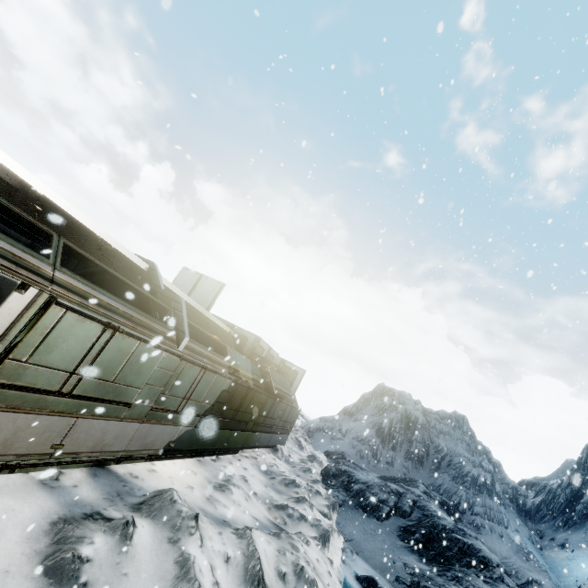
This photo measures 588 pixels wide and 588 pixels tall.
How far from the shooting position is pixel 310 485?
1469 cm

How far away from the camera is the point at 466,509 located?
25.5 metres

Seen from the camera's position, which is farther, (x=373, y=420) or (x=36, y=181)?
(x=373, y=420)

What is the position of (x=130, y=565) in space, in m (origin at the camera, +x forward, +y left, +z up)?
(4.57, 2.53, -4.22)

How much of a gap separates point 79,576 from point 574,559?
126 feet

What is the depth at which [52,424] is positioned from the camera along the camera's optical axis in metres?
5.35

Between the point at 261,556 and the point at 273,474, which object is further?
the point at 273,474

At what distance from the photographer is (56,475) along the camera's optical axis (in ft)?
18.4

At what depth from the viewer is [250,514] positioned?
8492 mm

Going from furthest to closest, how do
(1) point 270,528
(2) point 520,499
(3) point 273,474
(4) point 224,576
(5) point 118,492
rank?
(2) point 520,499 → (3) point 273,474 → (1) point 270,528 → (5) point 118,492 → (4) point 224,576

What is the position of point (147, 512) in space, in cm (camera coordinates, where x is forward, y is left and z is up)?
(560, 279, -416)

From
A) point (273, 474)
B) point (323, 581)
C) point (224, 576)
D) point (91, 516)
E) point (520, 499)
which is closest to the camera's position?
point (91, 516)

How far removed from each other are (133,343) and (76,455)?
2475 mm

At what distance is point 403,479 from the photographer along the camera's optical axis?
23.3 metres

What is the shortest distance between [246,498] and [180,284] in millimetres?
12814

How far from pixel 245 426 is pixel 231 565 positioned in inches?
284

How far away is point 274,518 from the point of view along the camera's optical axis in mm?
9797

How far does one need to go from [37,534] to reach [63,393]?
2.04 metres

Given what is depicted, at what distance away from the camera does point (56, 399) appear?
17.2 feet

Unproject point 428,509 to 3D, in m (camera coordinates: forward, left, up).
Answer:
(17.83, -8.16, -13.06)

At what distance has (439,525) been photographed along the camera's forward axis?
14.9m

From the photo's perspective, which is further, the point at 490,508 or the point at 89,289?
the point at 490,508

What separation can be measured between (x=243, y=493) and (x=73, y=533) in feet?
19.1
